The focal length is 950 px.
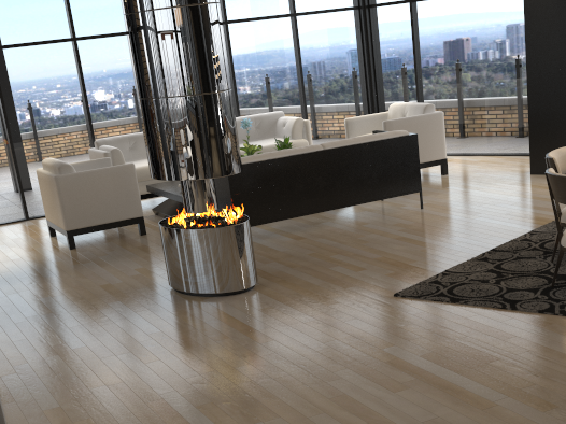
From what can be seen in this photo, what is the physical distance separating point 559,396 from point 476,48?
8.60m

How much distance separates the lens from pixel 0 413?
2262 mm

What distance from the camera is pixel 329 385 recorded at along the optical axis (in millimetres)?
5076

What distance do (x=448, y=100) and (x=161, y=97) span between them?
6.72 m

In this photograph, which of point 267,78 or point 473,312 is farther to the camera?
point 267,78

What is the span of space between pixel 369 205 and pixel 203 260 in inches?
135

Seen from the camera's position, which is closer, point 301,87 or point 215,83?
point 215,83

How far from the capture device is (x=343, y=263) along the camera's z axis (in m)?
7.80

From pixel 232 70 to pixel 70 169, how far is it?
373 centimetres

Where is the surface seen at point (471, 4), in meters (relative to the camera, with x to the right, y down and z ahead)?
(2.40, -2.59, 12.46)

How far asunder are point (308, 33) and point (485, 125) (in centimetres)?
271

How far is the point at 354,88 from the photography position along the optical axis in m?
13.7

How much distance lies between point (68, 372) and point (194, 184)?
198 cm

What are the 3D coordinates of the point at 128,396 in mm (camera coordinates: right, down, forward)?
(-872, 1035, 5303)

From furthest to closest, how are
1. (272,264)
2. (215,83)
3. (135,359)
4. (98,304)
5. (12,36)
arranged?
(12,36), (272,264), (98,304), (215,83), (135,359)

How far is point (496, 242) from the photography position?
25.7 feet

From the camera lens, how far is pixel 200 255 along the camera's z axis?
7.17 meters

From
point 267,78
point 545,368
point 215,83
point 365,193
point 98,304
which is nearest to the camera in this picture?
point 545,368

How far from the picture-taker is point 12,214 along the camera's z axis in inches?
470

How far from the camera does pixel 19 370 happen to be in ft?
19.8

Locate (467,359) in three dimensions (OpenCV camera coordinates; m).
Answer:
(1.03, 0.82, 5.20)

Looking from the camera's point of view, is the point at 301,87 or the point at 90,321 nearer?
the point at 90,321

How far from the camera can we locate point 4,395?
5.59m
